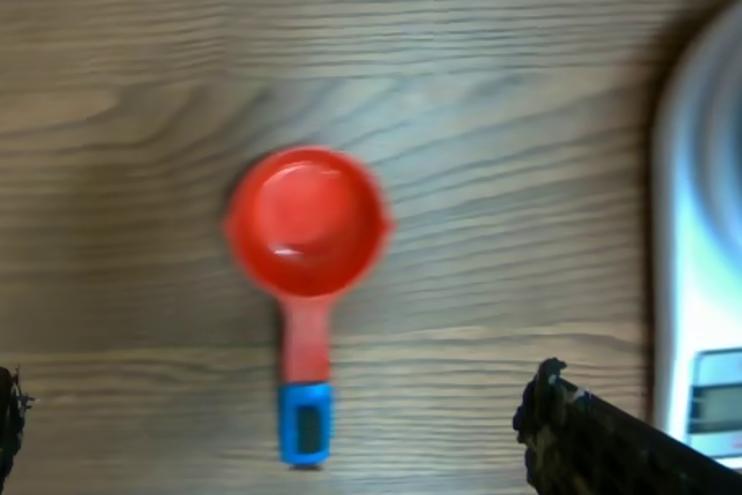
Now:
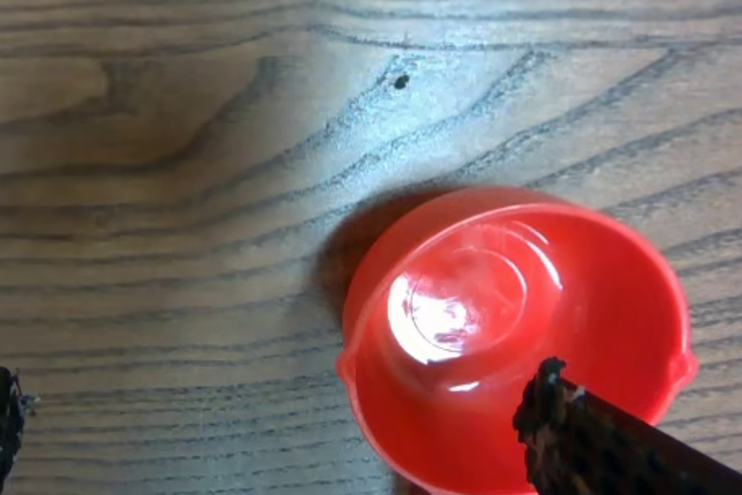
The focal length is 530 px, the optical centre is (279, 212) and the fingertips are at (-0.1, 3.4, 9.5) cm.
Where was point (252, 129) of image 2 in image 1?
[191, 124]
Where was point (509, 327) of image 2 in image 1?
[320, 223]
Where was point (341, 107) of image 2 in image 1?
[237, 112]
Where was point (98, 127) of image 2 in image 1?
[111, 124]
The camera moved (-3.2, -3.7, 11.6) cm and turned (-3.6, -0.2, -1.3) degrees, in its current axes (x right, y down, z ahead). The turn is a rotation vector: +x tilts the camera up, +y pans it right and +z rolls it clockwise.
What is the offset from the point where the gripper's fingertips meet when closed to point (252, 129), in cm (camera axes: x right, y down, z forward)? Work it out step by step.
In image 1: (191, 124)
Lens distortion: small
Without the rotation = (191, 124) rotated by (3.6, 0.2, 1.3) degrees = (194, 87)
Parallax in x = 194 - 252 = -58 px
Pixels from centre = 194 - 279 = -85 px
Depth = (focal length × move right - pixels from centre × move ahead) / parallax = (530 × (-3.2) - (-85) × 11.6) / (-58) = (-1696 - (-986)) / (-58) = -710 / (-58) = 12.2 cm
Right of the camera = (x - centre x) × depth / focal length = (252 - 279) × 12.2 / 530 = -0.6 cm
Down from the camera = (y - centre y) × depth / focal length = (129 - 212) × 12.2 / 530 = -1.9 cm
From the fingertips = (right, down, depth) - fingertips = (-0.6, -1.9, 12.2) - (-0.1, 3.4, 9.5) = (-0.5, -5.3, 2.7) cm
Between the fingers? no
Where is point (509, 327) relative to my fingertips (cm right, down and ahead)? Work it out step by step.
In image 1: (320, 223)
Lens distortion: small
Without the rotation = (320, 223) rotated by (3.6, 0.2, 1.3) degrees = (322, 191)
Parallax in x = 322 - 509 = -187 px
Pixels from centre = 322 - 279 = 43 px
Depth = (focal length × move right - pixels from centre × move ahead) / parallax = (530 × (-3.2) - 43 × 11.6) / (-187) = (-1696 - 498.8) / (-187) = -2194.8 / (-187) = 11.7 cm
Right of the camera = (x - centre x) × depth / focal length = (509 - 279) × 11.7 / 530 = 5.1 cm
Down from the camera = (y - centre y) × depth / focal length = (327 - 212) × 11.7 / 530 = 2.5 cm
From the fingertips = (right, down, depth) - fingertips = (5.1, 2.5, 11.7) - (-0.1, 3.4, 9.5) = (5.2, -0.9, 2.2) cm
Between the fingers? no
